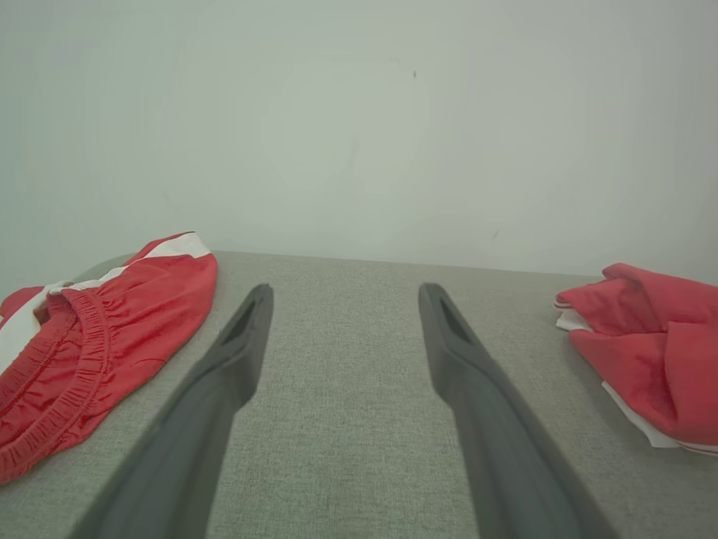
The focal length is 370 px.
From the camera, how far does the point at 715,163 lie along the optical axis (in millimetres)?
633

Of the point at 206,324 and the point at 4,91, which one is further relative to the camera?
the point at 4,91

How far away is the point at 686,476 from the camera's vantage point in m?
0.232

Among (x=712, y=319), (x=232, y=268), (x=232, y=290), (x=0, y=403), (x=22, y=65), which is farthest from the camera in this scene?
(x=22, y=65)

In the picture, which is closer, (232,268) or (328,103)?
(232,268)

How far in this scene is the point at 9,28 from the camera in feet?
1.754

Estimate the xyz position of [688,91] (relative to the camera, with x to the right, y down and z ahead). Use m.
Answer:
(0.530, -0.286, 0.592)

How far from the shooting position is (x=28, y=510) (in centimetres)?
18.0

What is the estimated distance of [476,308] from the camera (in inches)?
15.49

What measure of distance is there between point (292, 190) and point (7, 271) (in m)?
0.620

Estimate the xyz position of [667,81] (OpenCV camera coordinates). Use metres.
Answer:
(0.490, -0.298, 0.587)

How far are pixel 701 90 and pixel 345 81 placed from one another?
0.573 m

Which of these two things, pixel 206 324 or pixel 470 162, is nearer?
pixel 206 324

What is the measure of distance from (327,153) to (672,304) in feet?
1.637

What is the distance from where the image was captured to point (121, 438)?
225mm

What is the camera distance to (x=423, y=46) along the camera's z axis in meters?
0.565

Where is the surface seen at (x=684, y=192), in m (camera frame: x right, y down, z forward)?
(0.576, -0.137, 0.650)

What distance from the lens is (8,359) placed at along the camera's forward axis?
0.831 ft

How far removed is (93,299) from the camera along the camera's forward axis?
0.301 metres

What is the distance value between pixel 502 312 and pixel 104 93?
0.688 meters

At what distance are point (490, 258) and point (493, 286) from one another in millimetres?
253

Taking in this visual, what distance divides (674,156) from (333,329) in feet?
2.230

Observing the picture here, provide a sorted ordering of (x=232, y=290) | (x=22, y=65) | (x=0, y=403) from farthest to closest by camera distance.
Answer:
1. (x=22, y=65)
2. (x=232, y=290)
3. (x=0, y=403)
